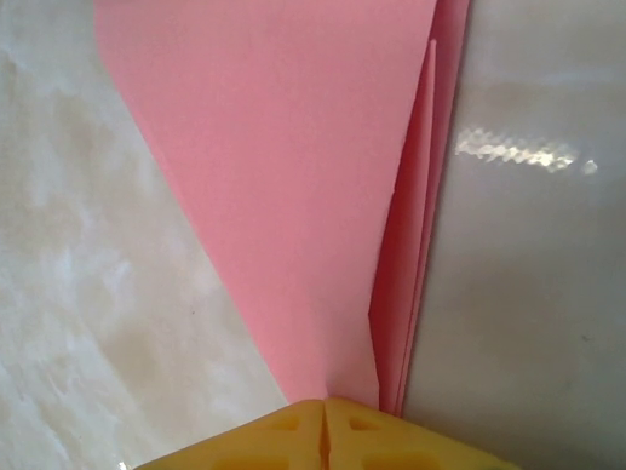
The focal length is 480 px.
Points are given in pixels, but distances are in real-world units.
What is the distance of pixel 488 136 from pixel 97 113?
0.102 m

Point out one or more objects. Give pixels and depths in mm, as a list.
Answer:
- desk (36,189): 153 mm

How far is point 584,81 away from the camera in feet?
0.196

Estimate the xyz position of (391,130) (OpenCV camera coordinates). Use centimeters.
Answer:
(1.2, -1.6, 7.4)

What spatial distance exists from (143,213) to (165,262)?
0.014 m

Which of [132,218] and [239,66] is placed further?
[132,218]

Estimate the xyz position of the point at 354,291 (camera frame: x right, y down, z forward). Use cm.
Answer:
(0.7, 1.0, 8.3)

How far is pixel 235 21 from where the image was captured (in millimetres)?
90

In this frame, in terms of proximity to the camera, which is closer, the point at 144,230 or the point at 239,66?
the point at 239,66

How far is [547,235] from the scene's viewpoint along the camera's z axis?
0.212ft

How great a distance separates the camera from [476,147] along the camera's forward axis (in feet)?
0.227

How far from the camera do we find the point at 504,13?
0.065 metres

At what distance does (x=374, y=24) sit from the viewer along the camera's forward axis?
0.073 m

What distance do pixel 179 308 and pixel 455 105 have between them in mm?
80

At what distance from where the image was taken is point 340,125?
79 mm

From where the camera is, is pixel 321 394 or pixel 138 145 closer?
pixel 321 394

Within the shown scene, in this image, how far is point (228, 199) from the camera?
0.325 feet

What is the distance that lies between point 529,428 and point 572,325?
0.018m
